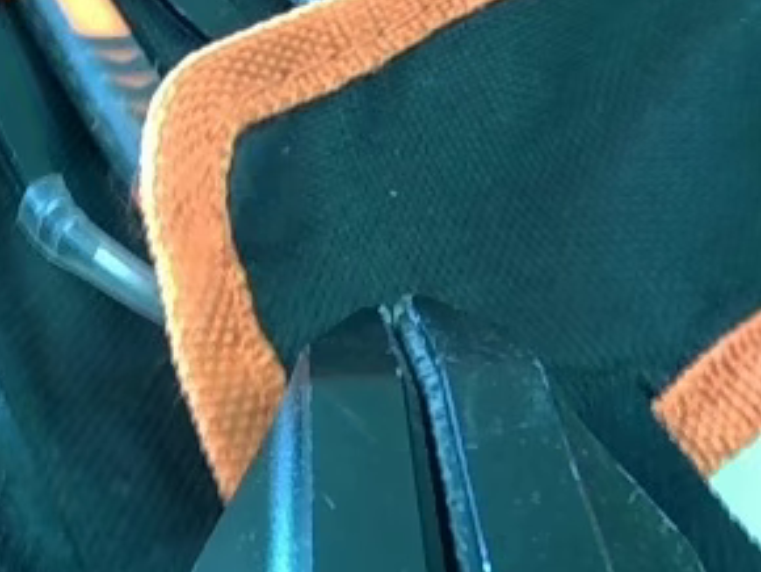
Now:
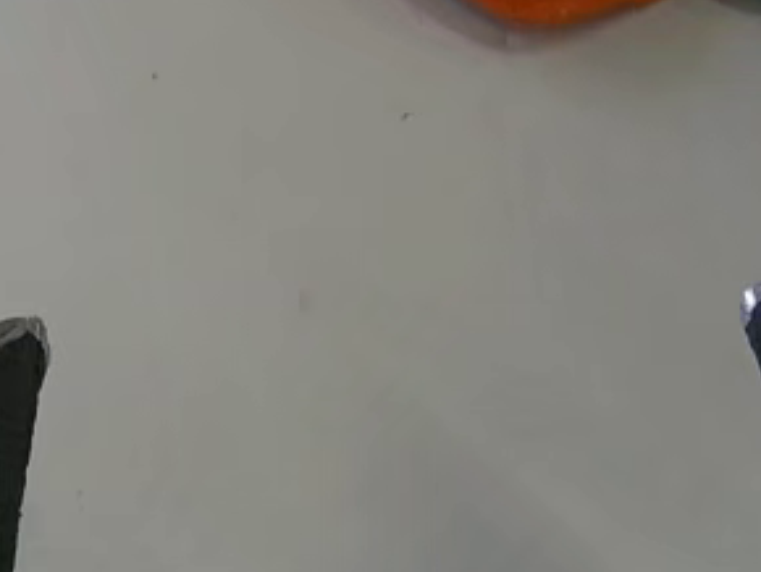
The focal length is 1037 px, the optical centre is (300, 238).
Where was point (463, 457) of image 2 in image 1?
out of view
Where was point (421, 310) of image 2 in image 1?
out of view
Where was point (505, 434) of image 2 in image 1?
out of view
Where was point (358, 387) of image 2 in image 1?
out of view
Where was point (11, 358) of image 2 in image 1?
on the gripper
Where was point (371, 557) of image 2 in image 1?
out of view
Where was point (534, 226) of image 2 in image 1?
out of view
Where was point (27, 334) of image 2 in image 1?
on the gripper
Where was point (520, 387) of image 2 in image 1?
out of view
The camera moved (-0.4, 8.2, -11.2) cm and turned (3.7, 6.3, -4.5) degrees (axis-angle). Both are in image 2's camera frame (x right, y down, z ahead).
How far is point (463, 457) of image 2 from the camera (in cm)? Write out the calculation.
In image 1: out of view, so can't triangulate
Depth by eye ≈ 14.5 cm
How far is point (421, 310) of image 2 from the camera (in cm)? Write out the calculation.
In image 1: out of view, so can't triangulate
Depth by eye ≈ 16.2 cm
